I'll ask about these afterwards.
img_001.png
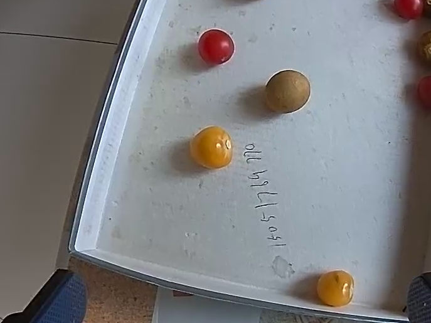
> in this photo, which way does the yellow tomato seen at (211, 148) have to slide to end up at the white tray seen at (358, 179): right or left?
right
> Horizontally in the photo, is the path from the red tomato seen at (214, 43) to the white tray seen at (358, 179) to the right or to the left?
right
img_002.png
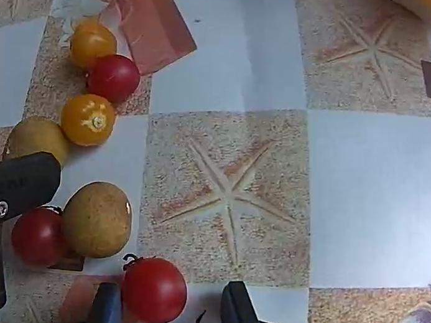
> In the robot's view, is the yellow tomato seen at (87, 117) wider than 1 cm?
Yes.
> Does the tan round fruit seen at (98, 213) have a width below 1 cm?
No.
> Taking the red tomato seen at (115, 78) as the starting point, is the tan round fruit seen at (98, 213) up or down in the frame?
down
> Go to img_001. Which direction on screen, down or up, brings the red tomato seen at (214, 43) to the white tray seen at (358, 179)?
down
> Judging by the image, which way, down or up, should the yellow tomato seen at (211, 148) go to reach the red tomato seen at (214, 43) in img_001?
up
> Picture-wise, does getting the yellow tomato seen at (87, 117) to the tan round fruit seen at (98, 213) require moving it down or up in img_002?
down
